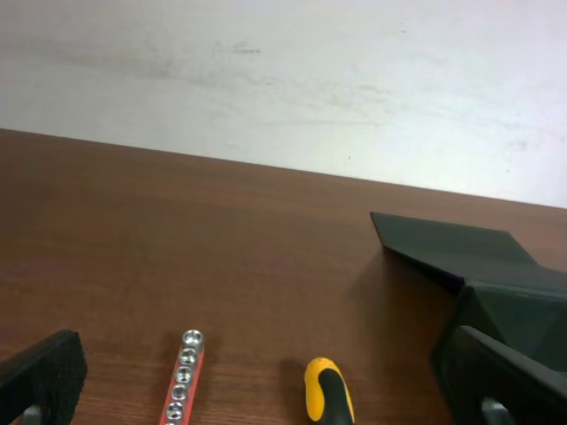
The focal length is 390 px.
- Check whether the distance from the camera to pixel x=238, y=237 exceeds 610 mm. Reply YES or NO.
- NO.
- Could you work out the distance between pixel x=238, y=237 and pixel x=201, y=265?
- That's roughly 66 mm.
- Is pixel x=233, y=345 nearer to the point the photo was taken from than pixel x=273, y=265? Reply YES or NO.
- YES.
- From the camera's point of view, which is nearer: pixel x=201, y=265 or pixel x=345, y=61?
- Pixel x=201, y=265 is closest.
